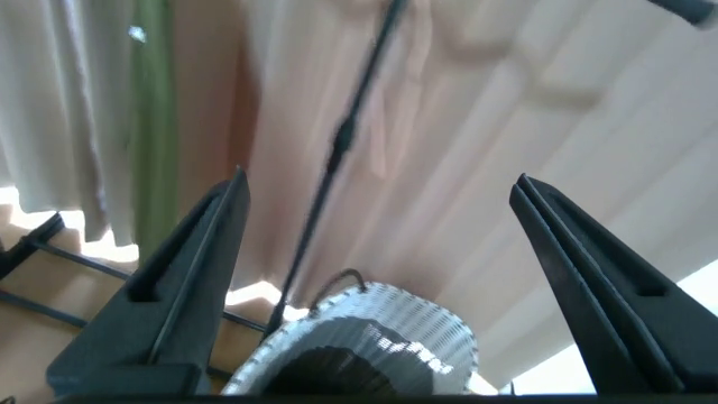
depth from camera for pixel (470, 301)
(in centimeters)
101.3cm
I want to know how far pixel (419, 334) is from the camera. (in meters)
0.894m
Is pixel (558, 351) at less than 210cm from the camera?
yes
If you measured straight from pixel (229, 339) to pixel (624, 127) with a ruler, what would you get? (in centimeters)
106.2cm
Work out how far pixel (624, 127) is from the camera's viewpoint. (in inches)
25.0in
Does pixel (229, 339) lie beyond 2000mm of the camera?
no
